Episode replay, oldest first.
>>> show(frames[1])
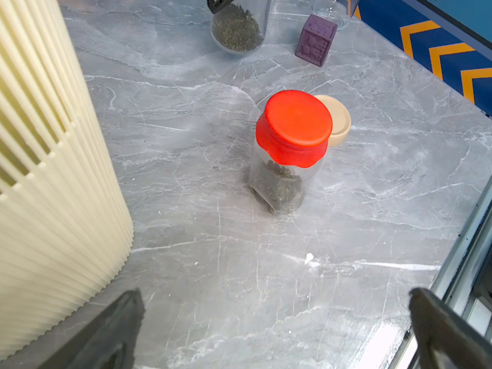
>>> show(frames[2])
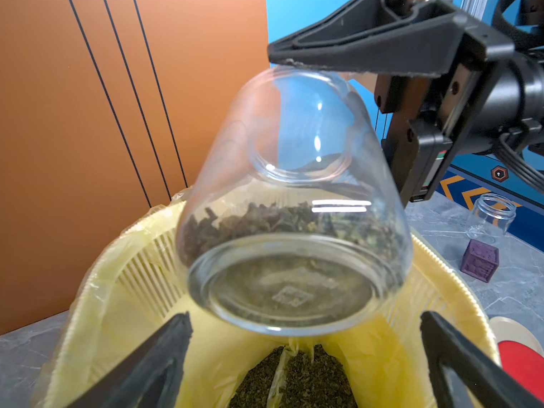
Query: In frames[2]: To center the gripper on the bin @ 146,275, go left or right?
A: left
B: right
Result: A
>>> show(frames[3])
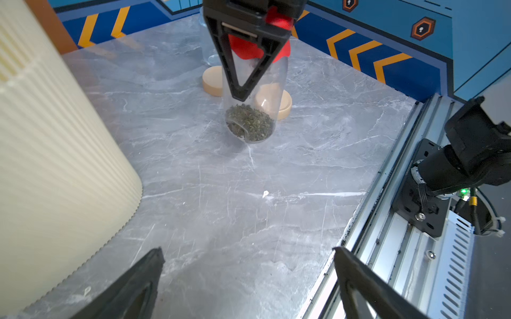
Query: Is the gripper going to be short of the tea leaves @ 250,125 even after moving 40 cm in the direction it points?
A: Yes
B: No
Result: B
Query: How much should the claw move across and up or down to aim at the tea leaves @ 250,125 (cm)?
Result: left: 0.0 cm; up: 1.4 cm
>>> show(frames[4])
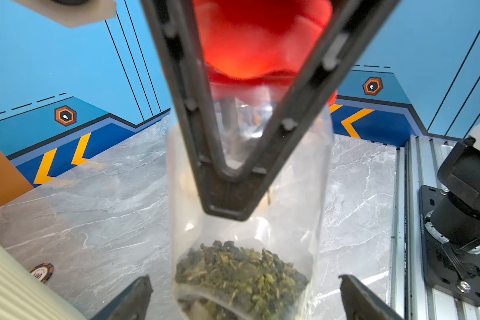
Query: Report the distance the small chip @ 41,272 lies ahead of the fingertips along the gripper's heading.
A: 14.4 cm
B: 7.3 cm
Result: A
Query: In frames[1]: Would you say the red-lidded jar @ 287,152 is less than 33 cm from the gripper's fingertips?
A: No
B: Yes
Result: B
